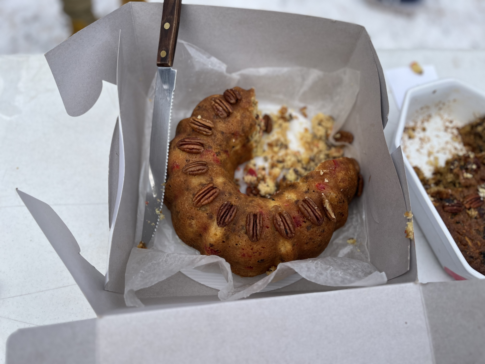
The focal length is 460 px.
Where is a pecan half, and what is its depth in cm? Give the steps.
Pixel: (254, 226)
Edge pixels: (254, 213), (254, 241)
Apparent size = 241 − 213 = 28 px
Actual size ≈ 3.3 cm
Depth = focal length × actual size ÷ apparent size = 460 × 3.3 ÷ 28 = 54.2 cm
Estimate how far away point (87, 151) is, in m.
0.661
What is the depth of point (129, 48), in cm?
60.4
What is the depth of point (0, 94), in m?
0.679
